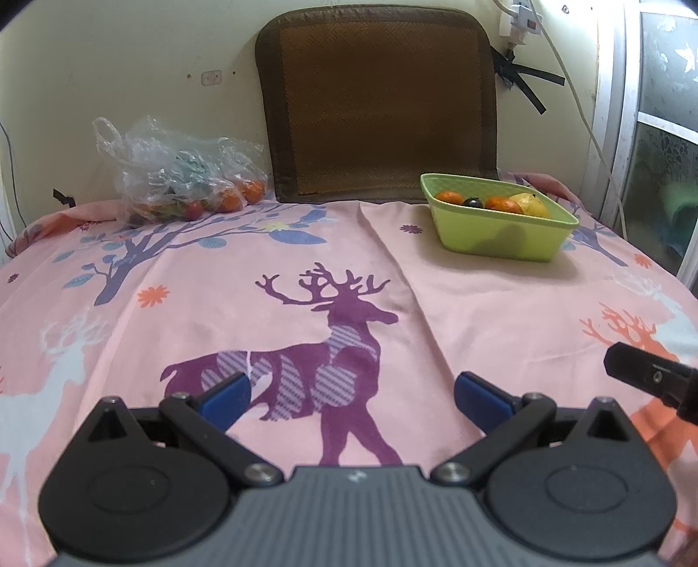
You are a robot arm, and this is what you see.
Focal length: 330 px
(1) Find the depth of point <153, 370>.
Solution: 17.6 centimetres.
(2) Please tell me whether point <159, 218> or point <297, 318> is farther from the camera.
Solution: Point <159, 218>.
(3) Can you tell how far point <593, 119> is from the camera?
Solution: 47.2 centimetres.
(4) How distant is point <121, 382> from point <593, 119>?
Solution: 85.0 centimetres.
(5) Distance of point <121, 382> from the lens?
Solution: 16.4 centimetres.
